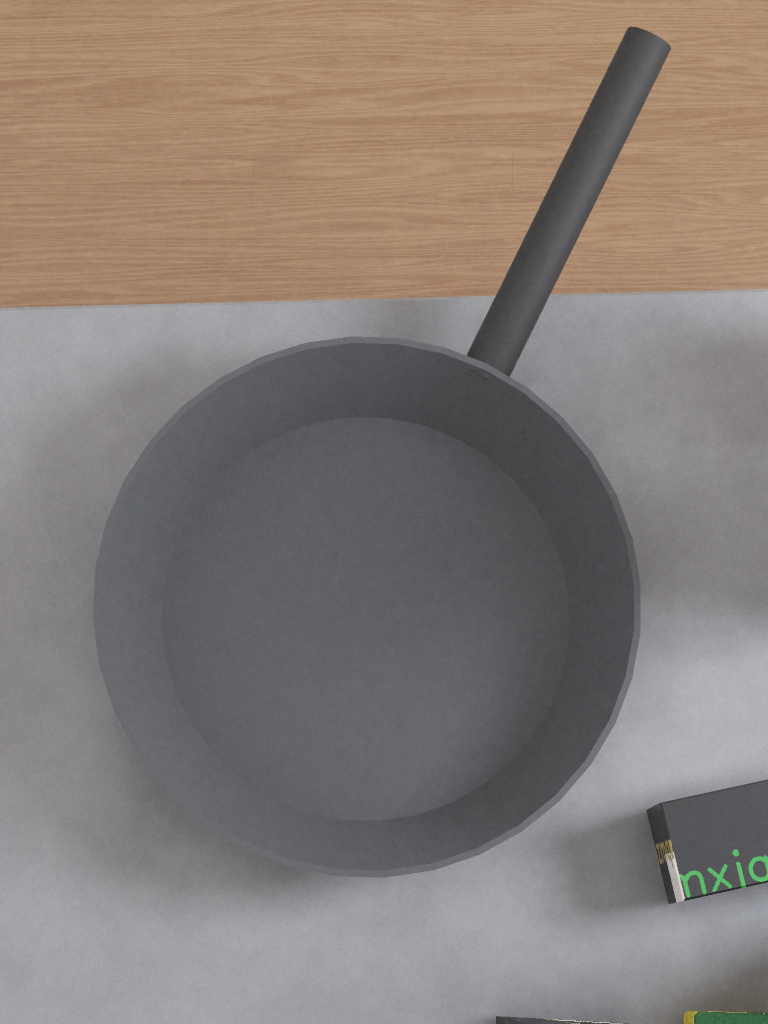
Tell me if point (283,4) is farther away than the pan near (381,578). Format: JSON
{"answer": true}
Would you say point (386,673) lies more than 0.43 meters from where the camera is? Format: JSON
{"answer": true}
Looking at this photo, is point (568,281) farther from the camera than point (157,513)? Format: JSON
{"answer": true}
Depth estimate for point (159,803), please. (in m) Format: JSON
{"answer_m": 1.00}
Need depth of point (649,104) from the camera. (in m) Format: JSON
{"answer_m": 2.09}
Distance of point (72,259) from the lens? (in m) Format: JSON
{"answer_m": 2.04}
